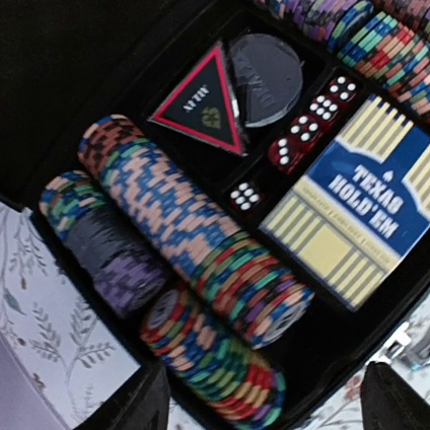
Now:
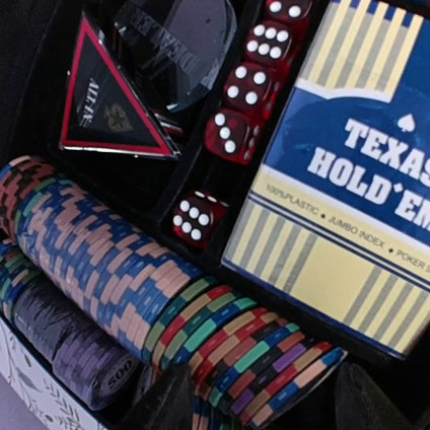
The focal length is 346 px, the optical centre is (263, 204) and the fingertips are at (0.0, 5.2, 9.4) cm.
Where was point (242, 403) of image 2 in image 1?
[255, 312]
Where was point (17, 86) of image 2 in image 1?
[137, 64]
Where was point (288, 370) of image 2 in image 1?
[283, 293]
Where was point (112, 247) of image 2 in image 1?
[192, 197]
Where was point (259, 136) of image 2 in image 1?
[301, 160]
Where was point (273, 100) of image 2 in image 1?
[315, 142]
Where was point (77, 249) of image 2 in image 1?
[166, 191]
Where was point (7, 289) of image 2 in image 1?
[73, 207]
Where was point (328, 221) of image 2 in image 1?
[332, 216]
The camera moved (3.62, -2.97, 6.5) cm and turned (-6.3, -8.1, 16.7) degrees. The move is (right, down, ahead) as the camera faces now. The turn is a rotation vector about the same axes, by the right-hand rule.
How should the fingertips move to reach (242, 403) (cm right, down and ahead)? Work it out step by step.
In image 1: (255, 312)
Lens distortion: too large to triangulate
Depth: about 8.7 cm
Right of the camera: about -0.6 cm
Down from the camera: about 5.6 cm
Offset = (right, down, depth) - fingertips = (-0.6, 5.6, 8.7) - (0.0, 5.2, 9.4) = (-0.6, 0.4, -0.7) cm
Between the fingers? yes
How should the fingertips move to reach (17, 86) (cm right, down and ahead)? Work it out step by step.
In image 1: (137, 64)
Lens distortion: too large to triangulate
Depth: about 12.1 cm
Right of the camera: about -10.9 cm
Down from the camera: about -5.2 cm
Offset = (right, down, depth) - fingertips = (-10.9, -5.2, 12.1) - (0.0, 5.2, 9.4) = (-10.9, -10.4, 2.7) cm
Between the fingers? no
